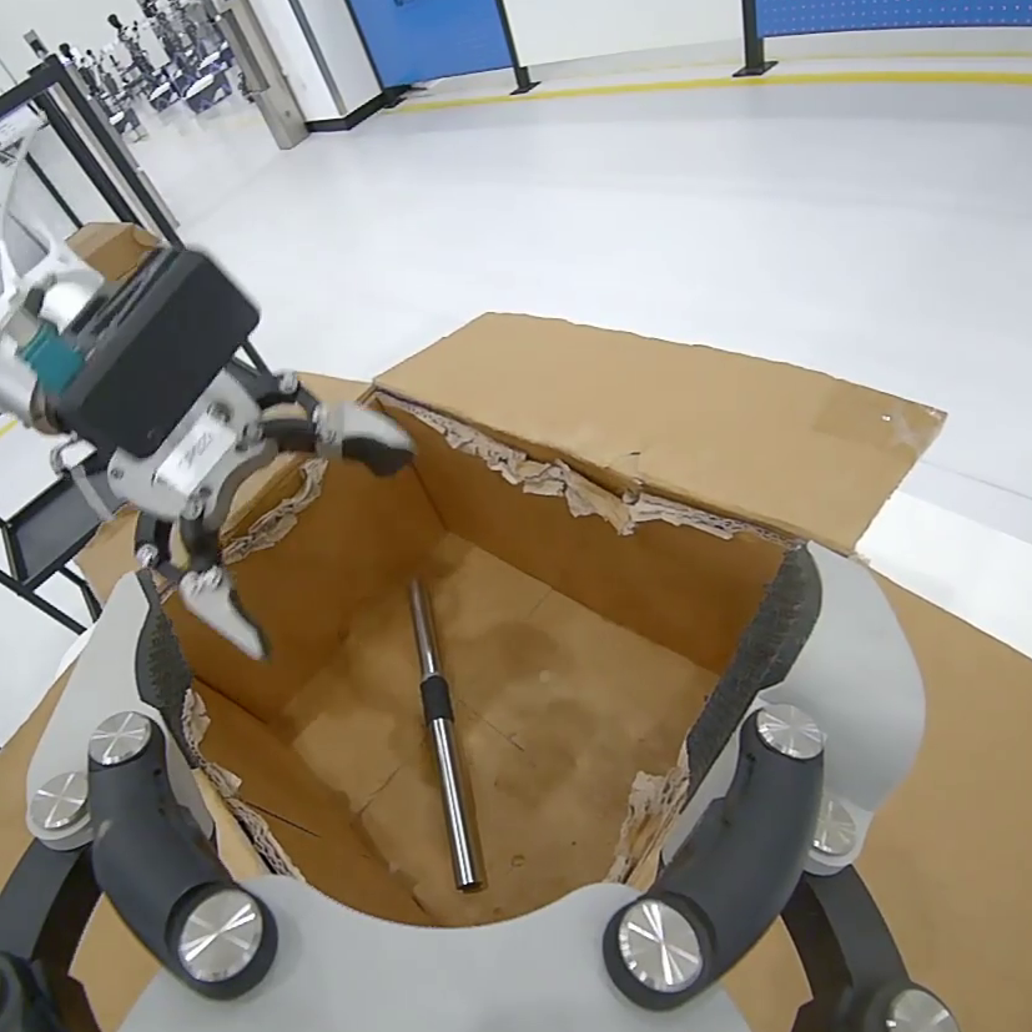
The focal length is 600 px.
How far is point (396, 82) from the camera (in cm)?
379.9
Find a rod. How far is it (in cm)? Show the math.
Location: (432, 685)
Opposite edges: (414, 581), (471, 890)
Apparent span = sqrt((471 - 414)^2 + (890 - 581)^2) = 314 px
Real span ≈ 21.7 cm
Distance from the camera = focal length * real span / apparent span = 600 * 21.7 / 314 = 41.5 cm
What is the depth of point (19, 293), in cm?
25.1
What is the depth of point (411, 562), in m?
0.489
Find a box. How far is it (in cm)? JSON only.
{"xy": [599, 507], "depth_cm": 31.3}
